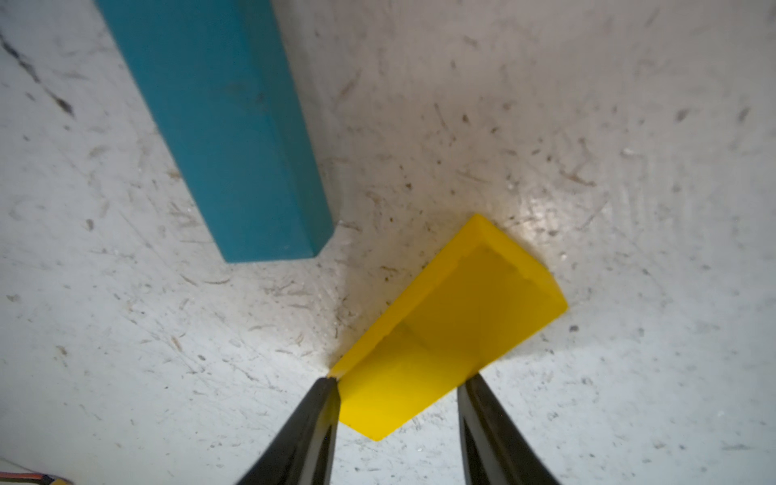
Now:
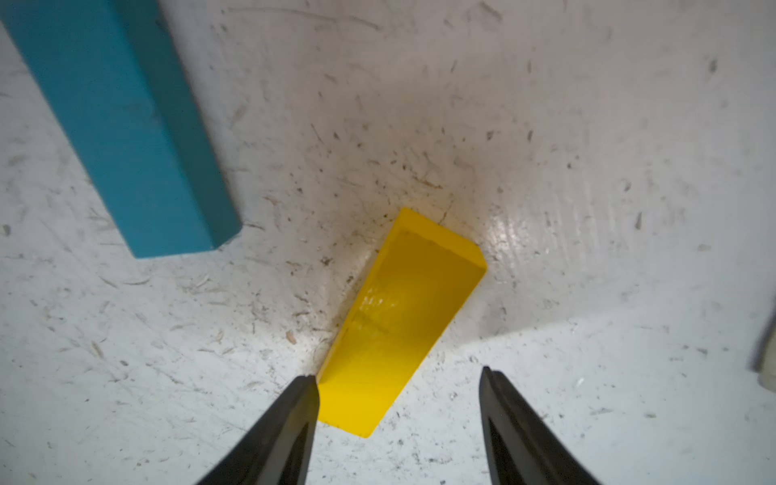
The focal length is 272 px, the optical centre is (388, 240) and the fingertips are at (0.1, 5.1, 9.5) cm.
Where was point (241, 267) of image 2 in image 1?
[329, 270]
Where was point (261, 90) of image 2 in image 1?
[377, 61]
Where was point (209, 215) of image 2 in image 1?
[307, 217]
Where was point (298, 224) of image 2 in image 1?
[402, 226]
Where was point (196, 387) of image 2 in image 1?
[271, 385]
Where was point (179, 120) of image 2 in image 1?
[278, 101]
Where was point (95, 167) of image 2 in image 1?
[188, 163]
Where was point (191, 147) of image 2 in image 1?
[290, 135]
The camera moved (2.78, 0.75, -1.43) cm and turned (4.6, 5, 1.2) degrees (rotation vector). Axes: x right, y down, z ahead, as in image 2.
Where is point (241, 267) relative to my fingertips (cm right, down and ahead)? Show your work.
Match in image 1: (329, 270)
Lens distortion: small
Corrected for the turn = (329, 270) rotated by (-4.6, -5, -1.2) degrees = (304, 295)
Parallax in x = 304 - 241 = 63 px
Pixels from centre = 304 - 388 = -84 px
Depth = (focal length · move right - pixels from centre · move ahead) / parallax = (272 · 2.78 - (-84) · (-1.43)) / 63 = (756.16 - 120.12) / 63 = 636.04 / 63 = 10.1 cm
Right of the camera = (x - centre x) · depth / focal length = (241 - 388) · 10.1 / 272 = -5.5 cm
Down from the camera = (y - centre y) · depth / focal length = (267 - 240) · 10.1 / 272 = 1.0 cm
From the fingertips = (right, down, depth) - fingertips = (-5.5, 1.0, 10.1) - (0.1, 5.1, 9.5) = (-5.6, -4.1, 0.6) cm
Between the fingers? no
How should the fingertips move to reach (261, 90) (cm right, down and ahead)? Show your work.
Match in image 1: (377, 61)
Lens distortion: small
Corrected for the turn = (377, 61) rotated by (-4.6, -5, -1.2) degrees = (351, 90)
Parallax in x = 351 - 261 = 90 px
Pixels from centre = 351 - 388 = -37 px
Depth = (focal length · move right - pixels from centre · move ahead) / parallax = (272 · 2.78 - (-37) · (-1.43)) / 90 = (756.16 - 52.91) / 90 = 703.25 / 90 = 7.8 cm
Right of the camera ≈ -3.6 cm
Down from the camera ≈ -4.0 cm
From the fingertips = (right, down, depth) - fingertips = (-3.6, -4.0, 7.8) - (0.1, 5.1, 9.5) = (-3.7, -9.1, -1.7) cm
Between the fingers? no
